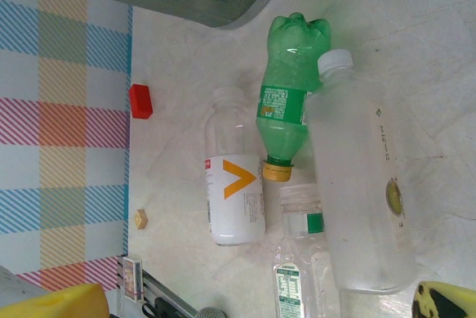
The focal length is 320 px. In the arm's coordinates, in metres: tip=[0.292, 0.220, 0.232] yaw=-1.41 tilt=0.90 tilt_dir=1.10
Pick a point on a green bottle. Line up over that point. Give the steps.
Green bottle: pixel (287, 87)
Going straight down, the gripper lands at: (461, 227)
Error right in the image ≈ -0.125 m
Error up in the image ≈ 0.125 m
Image right, in the arm's axes = (cos(yaw), sin(yaw)) = (cos(-1.41), sin(-1.41)) = (0.160, -0.987)
Image up, in the arm's axes = (-sin(yaw), cos(yaw)) = (0.987, 0.160)
Move = error right × image right + error up × image up = -0.125 × (0.160, -0.987) + 0.125 × (0.987, 0.160) = (0.103, 0.143) m
Target = tip + move = (0.292, 0.220) + (0.103, 0.143) = (0.395, 0.363) m
Length of the move = √(0.103² + 0.143²) = 0.176 m
Lined up before moving (within 0.02 m)? 0.176 ≥ 0.02, so no
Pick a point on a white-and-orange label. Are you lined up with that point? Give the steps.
White-and-orange label: pixel (233, 194)
Going straight down, the gripper lands at: (461, 227)
Error right in the image ≈ -0.206 m
Error up in the image ≈ 0.024 m
Image right, in the arm's axes = (cos(yaw), sin(yaw)) = (cos(-1.41), sin(-1.41)) = (0.160, -0.987)
Image up, in the arm's axes = (-sin(yaw), cos(yaw)) = (0.987, 0.160)
Move = error right × image right + error up × image up = -0.206 × (0.160, -0.987) + 0.024 × (0.987, 0.160) = (-0.009, 0.207) m
Target = tip + move = (0.292, 0.220) + (-0.009, 0.207) = (0.283, 0.427) m
Length of the move = √((-0.009)² + 0.207²) = 0.207 m
Lined up (within 0.02 m)? 0.207 ≥ 0.02, so no
